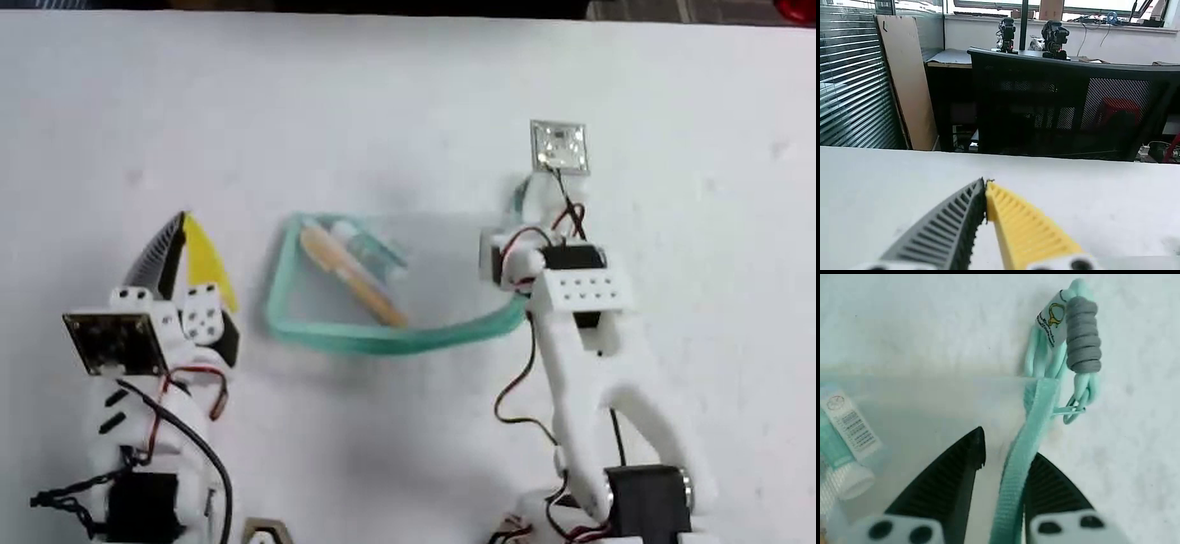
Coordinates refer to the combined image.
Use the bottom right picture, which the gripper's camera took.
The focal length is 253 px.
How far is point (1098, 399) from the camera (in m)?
0.173
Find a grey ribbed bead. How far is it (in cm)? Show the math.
Position in the image: (1084, 330)
Endpoints: (1067, 335), (1098, 334)
Apparent size = sqrt((1098 - 1067)^2 + (335 - 334)^2) = 31 px
Real size: about 1.5 cm
Depth = focal length * real size / apparent size = 253 * 1.5 / 31 = 12.2 cm
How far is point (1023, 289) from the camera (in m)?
0.184
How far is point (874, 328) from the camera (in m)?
0.192
